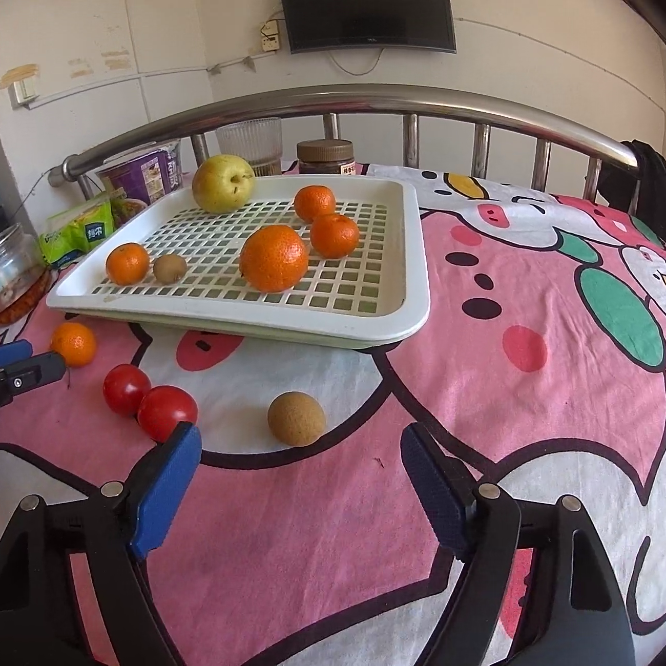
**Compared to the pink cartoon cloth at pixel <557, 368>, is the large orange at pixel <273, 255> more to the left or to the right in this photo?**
Left.

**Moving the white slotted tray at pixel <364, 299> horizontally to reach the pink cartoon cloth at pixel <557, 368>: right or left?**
Right.

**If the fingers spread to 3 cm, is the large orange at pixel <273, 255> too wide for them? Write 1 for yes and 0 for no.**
1

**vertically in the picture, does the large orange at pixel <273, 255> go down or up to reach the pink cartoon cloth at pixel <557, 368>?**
Down.

